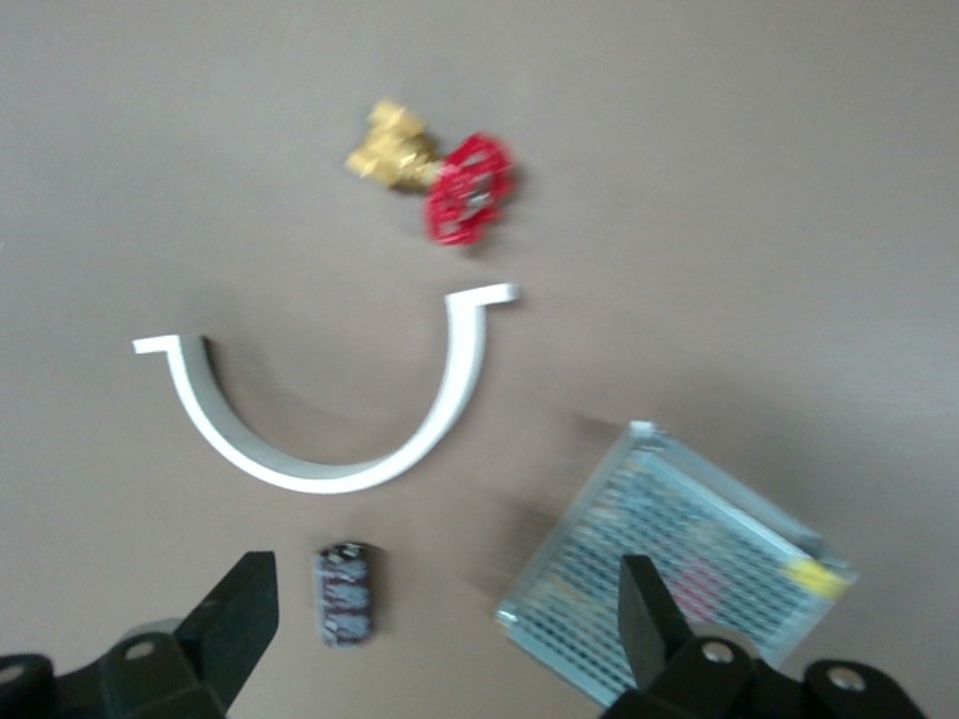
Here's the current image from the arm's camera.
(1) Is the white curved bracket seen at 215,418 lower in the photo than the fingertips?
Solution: No.
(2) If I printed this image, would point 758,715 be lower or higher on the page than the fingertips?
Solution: Lower.
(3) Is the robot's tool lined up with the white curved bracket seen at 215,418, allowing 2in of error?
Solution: No.
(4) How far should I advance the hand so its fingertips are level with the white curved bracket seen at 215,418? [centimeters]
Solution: Roughly 14.3cm.
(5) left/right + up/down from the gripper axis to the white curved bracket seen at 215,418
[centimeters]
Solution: Left 13.2cm, up 2.2cm.
